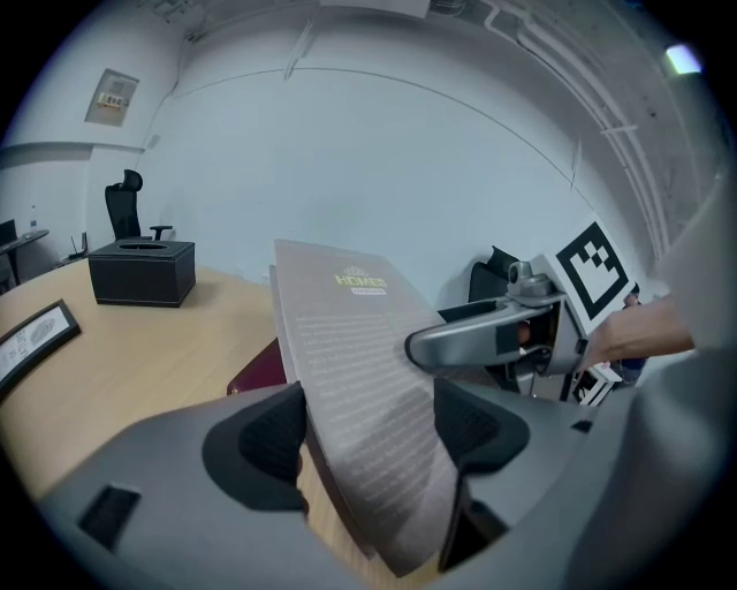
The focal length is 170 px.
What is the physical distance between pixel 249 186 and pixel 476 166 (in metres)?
1.661

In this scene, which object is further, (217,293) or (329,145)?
(329,145)

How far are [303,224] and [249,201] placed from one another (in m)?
0.495

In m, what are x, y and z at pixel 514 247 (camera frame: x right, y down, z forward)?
(1.170, -0.381, 1.128)

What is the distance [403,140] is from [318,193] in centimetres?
67.9

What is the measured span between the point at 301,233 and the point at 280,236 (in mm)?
170

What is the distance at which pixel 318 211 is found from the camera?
3.600 ft

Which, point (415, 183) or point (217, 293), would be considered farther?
point (415, 183)

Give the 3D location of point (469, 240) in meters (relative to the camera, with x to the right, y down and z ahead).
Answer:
(0.733, -0.396, 1.131)

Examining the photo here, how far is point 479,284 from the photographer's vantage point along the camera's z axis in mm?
1031

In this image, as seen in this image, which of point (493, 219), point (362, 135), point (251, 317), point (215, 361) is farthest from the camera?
point (493, 219)

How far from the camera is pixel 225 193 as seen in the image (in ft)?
3.390

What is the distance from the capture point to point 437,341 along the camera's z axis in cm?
11.0

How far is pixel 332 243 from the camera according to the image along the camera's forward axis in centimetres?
117.5

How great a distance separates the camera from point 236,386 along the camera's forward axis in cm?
12.2

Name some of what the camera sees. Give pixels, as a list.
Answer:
- book [344, 345]

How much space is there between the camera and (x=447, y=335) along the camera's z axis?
0.109m

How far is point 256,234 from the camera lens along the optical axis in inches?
45.60
